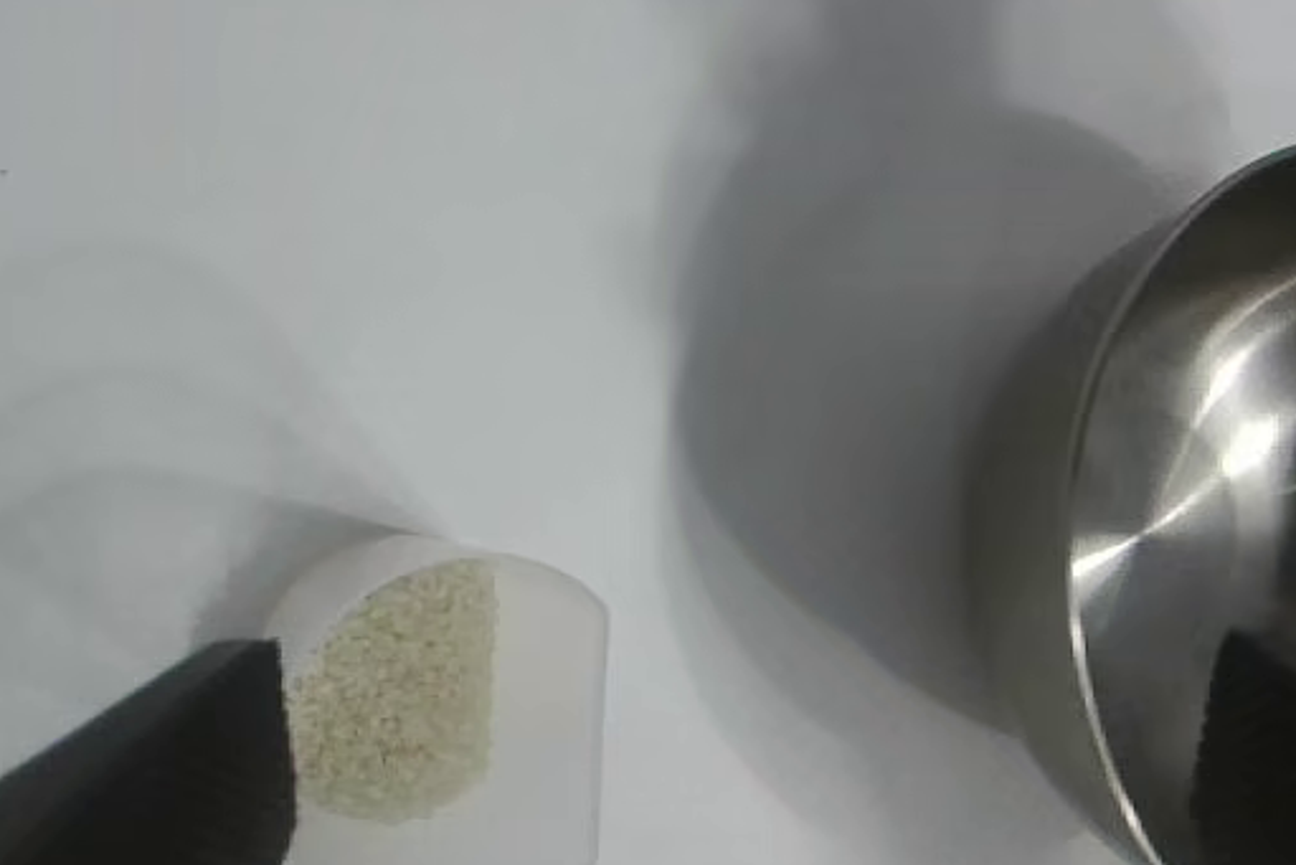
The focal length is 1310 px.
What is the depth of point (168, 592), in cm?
29.8
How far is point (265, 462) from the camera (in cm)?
30.3
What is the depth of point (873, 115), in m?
0.361
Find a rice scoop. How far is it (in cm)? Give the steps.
Location: (452, 739)
Opposite edges: (393, 579), (393, 823)
Size in pixels = 823 - 579 = 244 px
Real size ≈ 5.6 cm
Distance from the camera = focal length * real size / size in pixels = 1310 * 5.6 / 244 = 30.1 cm
